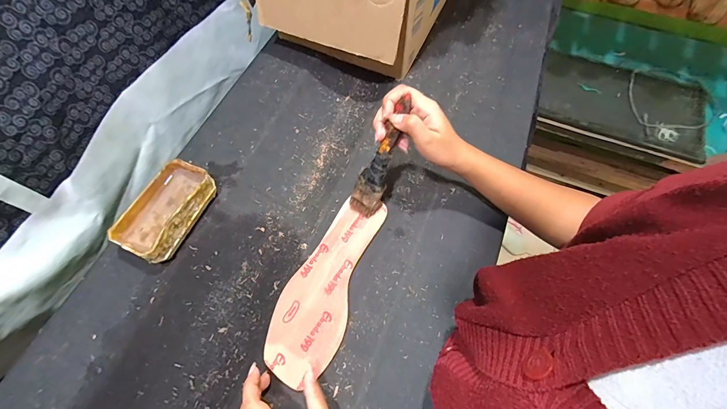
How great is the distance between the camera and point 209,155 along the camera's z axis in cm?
48.8

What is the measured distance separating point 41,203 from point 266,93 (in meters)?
0.380

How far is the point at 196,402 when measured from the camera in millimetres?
382

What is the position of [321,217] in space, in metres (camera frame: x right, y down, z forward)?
(-0.058, 0.018, 0.453)

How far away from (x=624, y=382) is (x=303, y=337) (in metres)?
0.291

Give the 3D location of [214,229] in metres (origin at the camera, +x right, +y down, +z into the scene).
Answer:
(-0.201, 0.033, 0.449)

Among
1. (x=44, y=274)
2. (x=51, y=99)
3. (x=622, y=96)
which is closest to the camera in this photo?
(x=51, y=99)

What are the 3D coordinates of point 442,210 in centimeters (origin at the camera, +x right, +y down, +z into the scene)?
(10.6, 0.8, 45.1)

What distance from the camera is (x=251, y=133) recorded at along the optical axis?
1.657 ft

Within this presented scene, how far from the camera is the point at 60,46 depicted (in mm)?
485

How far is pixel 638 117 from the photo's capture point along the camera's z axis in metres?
0.841

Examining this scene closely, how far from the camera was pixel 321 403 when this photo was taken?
1.071 ft

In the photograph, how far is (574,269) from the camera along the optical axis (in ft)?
0.754

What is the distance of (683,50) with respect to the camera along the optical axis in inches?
37.74

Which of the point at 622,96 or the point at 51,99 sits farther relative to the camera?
the point at 622,96

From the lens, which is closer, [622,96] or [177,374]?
[177,374]

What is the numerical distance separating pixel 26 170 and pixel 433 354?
1.982ft

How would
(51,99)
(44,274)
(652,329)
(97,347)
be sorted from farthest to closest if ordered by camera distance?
(44,274) > (51,99) > (97,347) > (652,329)

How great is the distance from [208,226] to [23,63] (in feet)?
1.084

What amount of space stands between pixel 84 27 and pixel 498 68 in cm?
65.3

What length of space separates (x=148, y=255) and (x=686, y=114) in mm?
1187

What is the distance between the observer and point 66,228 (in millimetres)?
561

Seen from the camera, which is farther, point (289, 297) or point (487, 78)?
point (487, 78)
